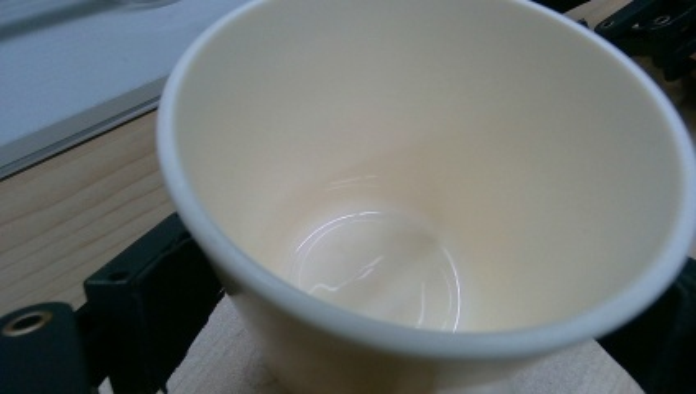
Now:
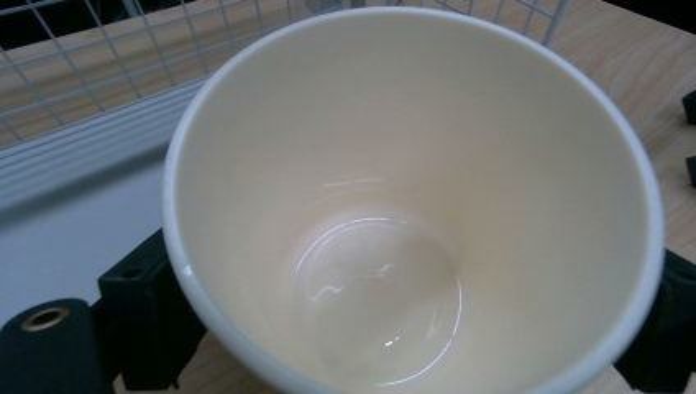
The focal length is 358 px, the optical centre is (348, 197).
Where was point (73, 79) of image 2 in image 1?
out of view
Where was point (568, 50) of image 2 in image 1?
out of view
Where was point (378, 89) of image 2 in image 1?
out of view
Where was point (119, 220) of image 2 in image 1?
out of view
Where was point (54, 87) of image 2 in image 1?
out of view
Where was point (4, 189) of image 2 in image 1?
out of view
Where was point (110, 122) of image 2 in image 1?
out of view
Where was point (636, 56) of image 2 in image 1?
out of view
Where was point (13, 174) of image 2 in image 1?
out of view
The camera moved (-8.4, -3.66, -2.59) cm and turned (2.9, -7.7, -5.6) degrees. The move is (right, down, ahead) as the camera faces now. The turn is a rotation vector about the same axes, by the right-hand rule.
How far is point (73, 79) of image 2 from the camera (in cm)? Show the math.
Match in image 1: out of view, so can't triangulate
Depth by eye ≈ 29.5 cm
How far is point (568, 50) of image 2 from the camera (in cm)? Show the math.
Match in image 1: out of view, so can't triangulate
Depth by eye ≈ 32.2 cm
